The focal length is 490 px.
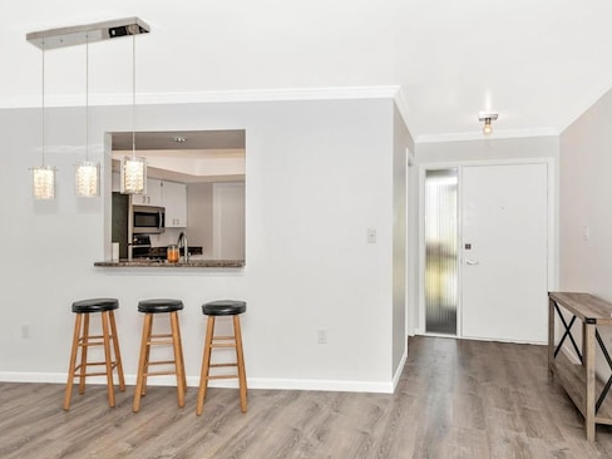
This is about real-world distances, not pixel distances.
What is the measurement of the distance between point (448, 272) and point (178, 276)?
3.22 metres

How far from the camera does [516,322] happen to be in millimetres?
5492

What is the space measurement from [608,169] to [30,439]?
169 inches

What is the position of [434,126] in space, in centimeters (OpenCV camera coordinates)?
(135, -109, 514)

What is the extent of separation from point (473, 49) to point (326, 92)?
126 centimetres

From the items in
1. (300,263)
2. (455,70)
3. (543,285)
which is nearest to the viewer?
(455,70)

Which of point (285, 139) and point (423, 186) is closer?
point (285, 139)

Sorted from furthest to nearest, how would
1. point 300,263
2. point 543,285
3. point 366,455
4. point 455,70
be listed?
1. point 543,285
2. point 300,263
3. point 455,70
4. point 366,455

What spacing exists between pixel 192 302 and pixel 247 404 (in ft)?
3.14

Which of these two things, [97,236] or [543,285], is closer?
[97,236]

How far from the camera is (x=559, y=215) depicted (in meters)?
5.22

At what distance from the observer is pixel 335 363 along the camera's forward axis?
3.91 metres

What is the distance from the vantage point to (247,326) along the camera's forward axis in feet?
13.1

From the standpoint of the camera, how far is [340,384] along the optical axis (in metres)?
3.89

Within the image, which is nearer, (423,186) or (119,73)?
(119,73)

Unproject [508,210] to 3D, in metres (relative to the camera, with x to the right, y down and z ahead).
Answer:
(2.29, -0.22, 5.50)

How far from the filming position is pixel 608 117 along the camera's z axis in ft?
11.6

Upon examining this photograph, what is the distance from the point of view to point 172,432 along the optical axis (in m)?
3.13

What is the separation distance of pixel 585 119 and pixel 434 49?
208 centimetres

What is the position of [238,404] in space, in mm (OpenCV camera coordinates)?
(-492, 1285, 3615)

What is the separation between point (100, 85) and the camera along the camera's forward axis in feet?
12.7

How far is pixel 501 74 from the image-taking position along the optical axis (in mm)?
3399

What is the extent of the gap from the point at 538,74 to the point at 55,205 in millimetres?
3926
